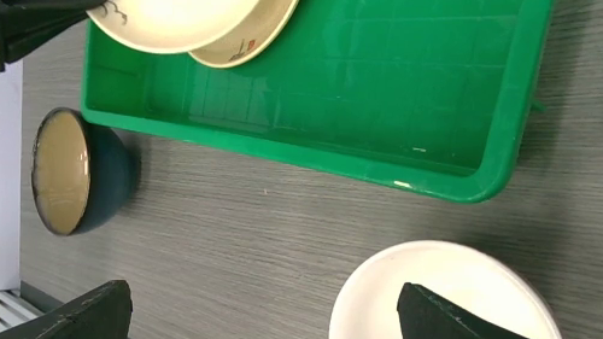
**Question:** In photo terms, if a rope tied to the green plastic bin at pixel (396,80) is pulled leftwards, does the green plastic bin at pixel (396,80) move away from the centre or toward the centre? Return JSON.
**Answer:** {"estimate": "toward the centre"}

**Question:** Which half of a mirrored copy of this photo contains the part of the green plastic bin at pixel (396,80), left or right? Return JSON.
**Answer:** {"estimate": "left"}

